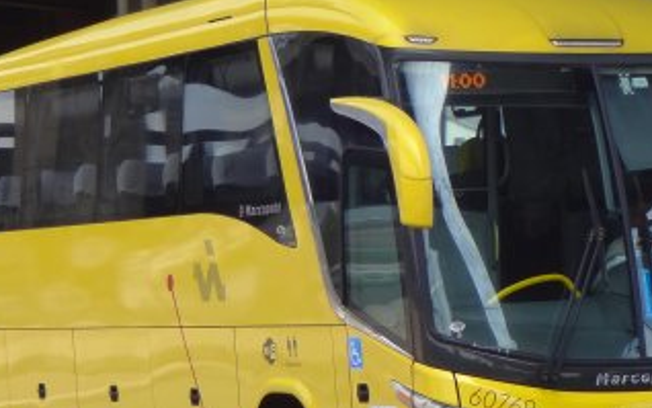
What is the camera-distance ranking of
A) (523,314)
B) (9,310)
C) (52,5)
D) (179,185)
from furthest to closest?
(52,5)
(9,310)
(179,185)
(523,314)

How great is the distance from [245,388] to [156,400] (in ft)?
4.55

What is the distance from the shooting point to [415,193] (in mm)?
12308

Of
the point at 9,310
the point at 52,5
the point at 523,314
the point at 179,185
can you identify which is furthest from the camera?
the point at 52,5

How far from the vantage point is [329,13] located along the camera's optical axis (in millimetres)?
13960

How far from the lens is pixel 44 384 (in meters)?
17.7

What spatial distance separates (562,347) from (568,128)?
1325 millimetres

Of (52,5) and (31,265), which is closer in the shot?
(31,265)

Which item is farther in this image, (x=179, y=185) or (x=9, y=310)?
(x=9, y=310)

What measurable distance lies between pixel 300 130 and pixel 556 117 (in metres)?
1.62

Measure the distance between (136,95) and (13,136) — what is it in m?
2.31

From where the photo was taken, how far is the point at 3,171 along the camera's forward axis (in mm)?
18411

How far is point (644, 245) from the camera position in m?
13.1

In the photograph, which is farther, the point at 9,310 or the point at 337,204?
the point at 9,310

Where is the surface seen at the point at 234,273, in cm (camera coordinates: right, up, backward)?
(-57, -44, -1480)

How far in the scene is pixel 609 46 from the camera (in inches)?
536

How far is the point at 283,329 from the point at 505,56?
7.25 ft

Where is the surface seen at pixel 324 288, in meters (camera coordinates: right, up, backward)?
(-0.01, -0.49, -13.75)

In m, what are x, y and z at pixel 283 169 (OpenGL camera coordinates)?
(-0.25, 0.21, -14.19)

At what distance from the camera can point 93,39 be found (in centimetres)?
1707

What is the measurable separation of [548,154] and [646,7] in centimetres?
145

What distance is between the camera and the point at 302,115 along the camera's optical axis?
1406cm

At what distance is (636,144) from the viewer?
1337 cm
